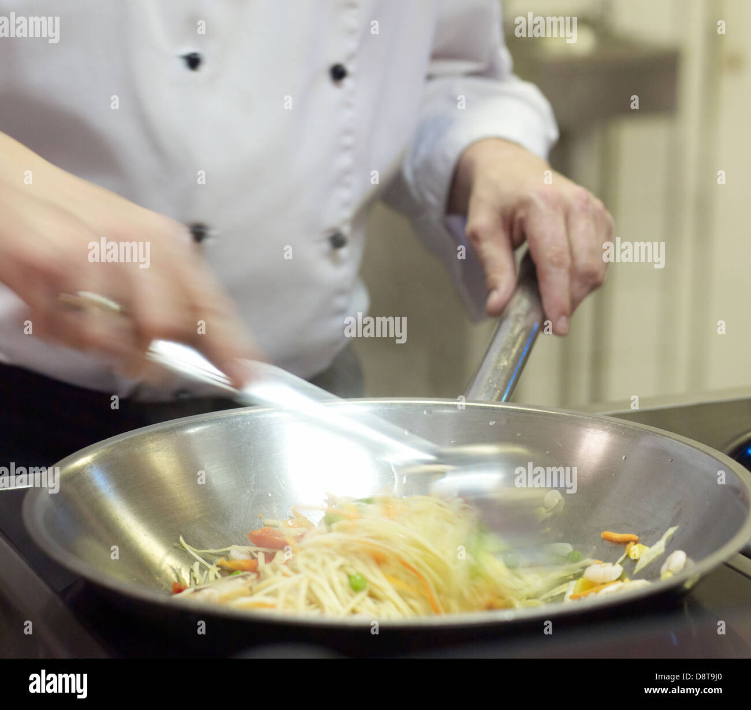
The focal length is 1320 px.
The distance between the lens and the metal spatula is 66cm.
